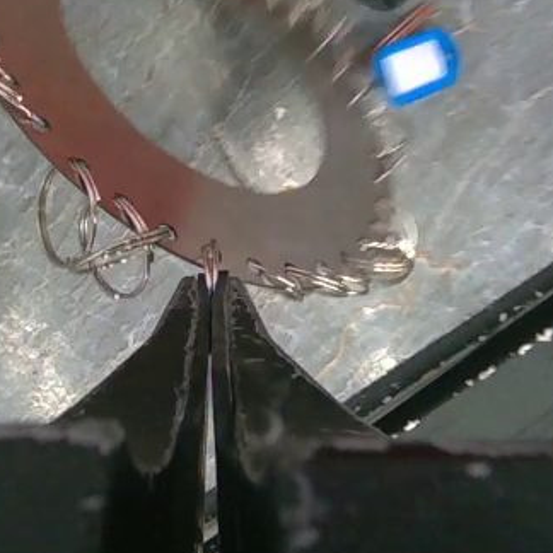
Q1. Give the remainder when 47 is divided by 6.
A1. The remainder is 5

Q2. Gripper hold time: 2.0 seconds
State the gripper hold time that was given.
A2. The gripper hold time is 2.0 seconds.

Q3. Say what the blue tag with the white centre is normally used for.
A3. Labelling keys

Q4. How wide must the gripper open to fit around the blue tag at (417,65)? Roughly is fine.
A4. 1 in

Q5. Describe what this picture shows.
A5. A dark two-fingered gripper is closed near a metal ring on the edge of a flat, curved plate strung with more rings, with a blue tag nearby on a mottled grey surface.

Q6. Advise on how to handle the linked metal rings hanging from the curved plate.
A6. Grip one ring at a time and pull gently so the linked rings don't snag.

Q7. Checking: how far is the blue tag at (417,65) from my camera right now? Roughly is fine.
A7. 11 in

